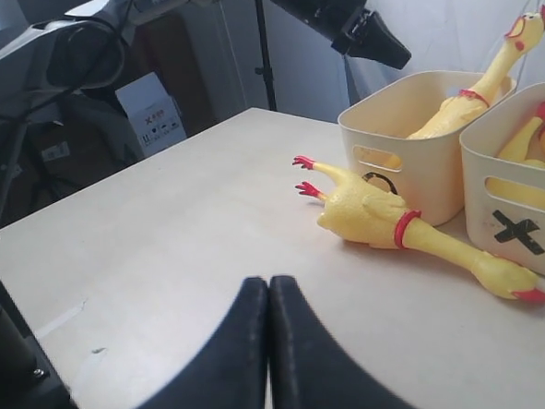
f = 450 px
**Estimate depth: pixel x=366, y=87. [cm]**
128 centimeters

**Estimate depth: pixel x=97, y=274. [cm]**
70 centimeters

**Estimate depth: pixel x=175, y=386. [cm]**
7 centimeters

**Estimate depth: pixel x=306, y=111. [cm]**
166 centimeters

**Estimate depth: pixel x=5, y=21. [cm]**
205 centimeters

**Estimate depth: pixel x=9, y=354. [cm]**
48 centimeters

